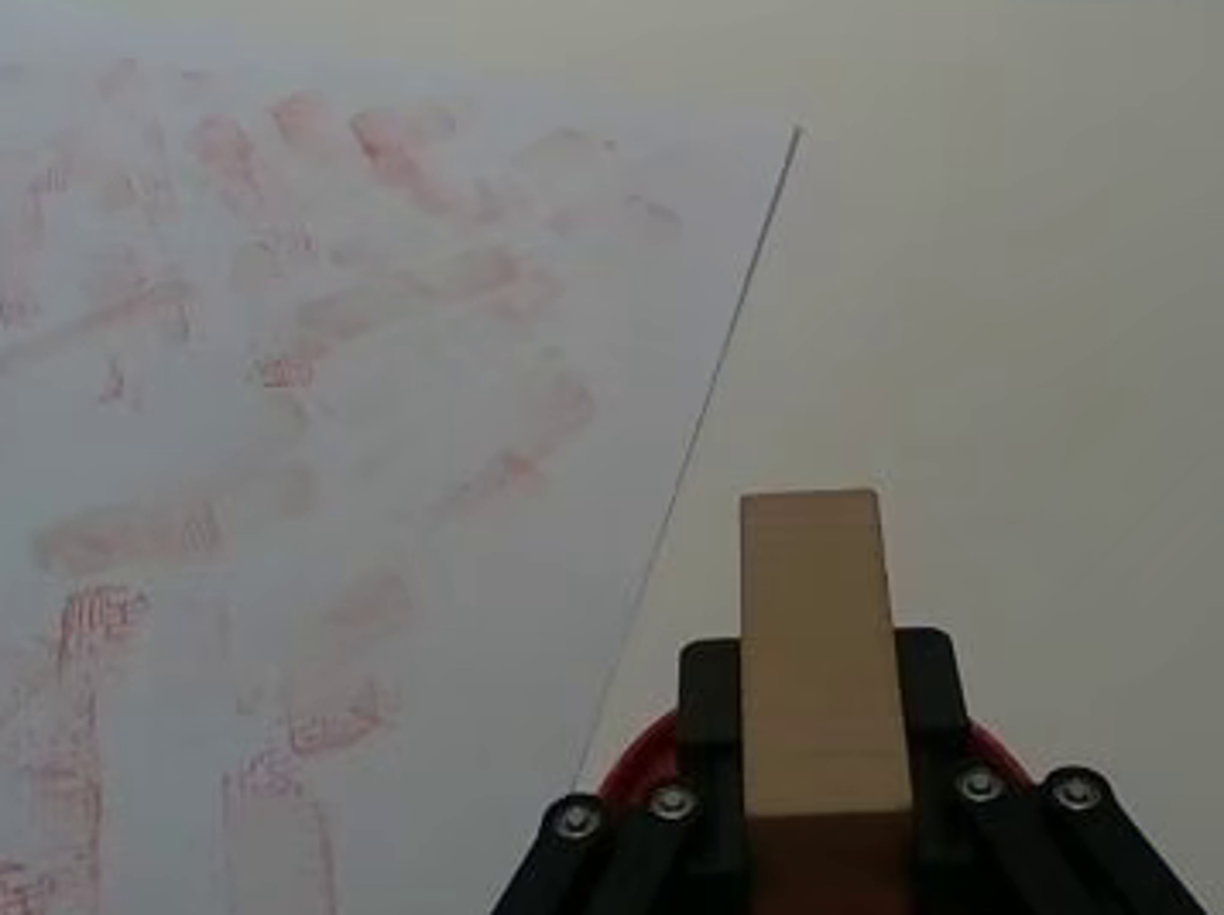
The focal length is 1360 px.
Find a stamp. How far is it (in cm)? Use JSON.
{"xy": [817, 680], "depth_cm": 15.6}
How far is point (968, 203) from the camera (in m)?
0.292
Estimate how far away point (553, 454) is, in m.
0.230
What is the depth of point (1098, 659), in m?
0.207
